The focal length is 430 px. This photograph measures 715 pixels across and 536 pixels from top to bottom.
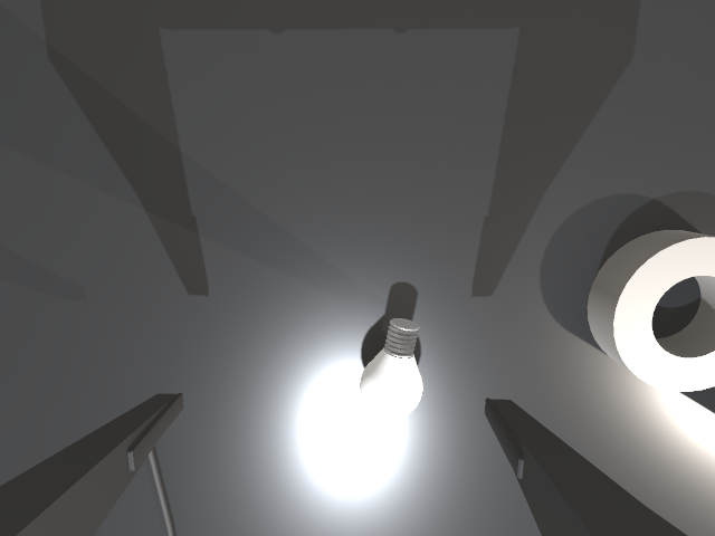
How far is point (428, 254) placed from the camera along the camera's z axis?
0.174m

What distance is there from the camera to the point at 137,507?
7.95 inches

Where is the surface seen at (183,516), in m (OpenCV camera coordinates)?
(-0.081, 0.117, 0.203)

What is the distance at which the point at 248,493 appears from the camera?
0.655ft

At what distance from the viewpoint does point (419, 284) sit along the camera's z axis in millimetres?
177

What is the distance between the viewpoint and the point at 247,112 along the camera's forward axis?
0.163 m

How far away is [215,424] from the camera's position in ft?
0.630

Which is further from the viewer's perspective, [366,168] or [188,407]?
[188,407]

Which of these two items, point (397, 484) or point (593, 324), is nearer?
point (593, 324)

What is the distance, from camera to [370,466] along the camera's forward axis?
19.6 centimetres

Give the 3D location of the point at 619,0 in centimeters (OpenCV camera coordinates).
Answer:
(9.3, -9.5, 15.3)

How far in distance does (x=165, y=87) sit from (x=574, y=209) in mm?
163

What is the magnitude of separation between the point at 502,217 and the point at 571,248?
1.23 inches

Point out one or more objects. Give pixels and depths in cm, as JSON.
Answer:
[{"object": "bulb", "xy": [393, 373], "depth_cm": 16.3}]

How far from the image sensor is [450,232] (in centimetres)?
17.2

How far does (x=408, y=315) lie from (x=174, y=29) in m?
0.139

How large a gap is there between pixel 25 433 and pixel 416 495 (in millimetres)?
179
